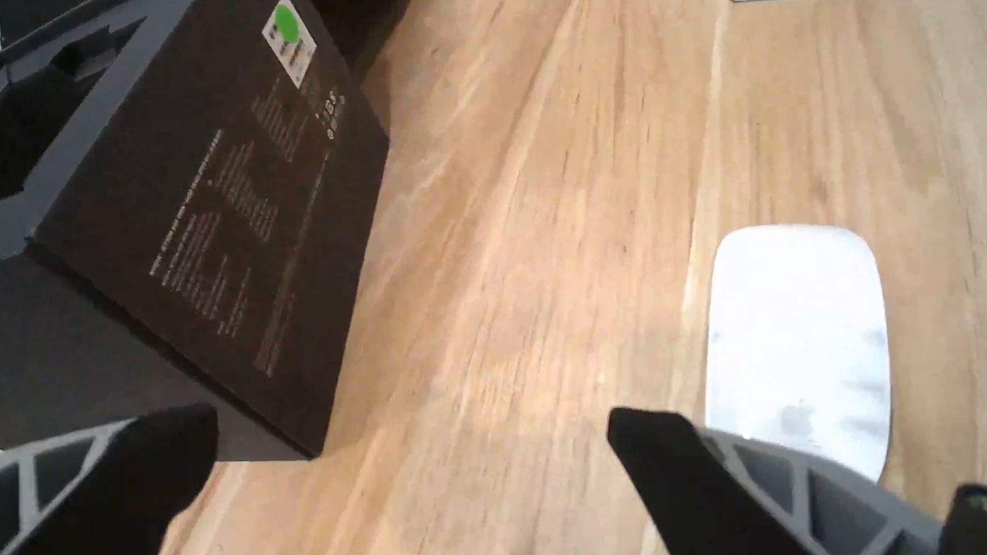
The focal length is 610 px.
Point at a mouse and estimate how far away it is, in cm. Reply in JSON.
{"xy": [798, 338], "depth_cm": 19.1}
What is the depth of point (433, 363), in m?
0.266
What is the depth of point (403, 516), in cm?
22.6
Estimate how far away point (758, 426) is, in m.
0.183
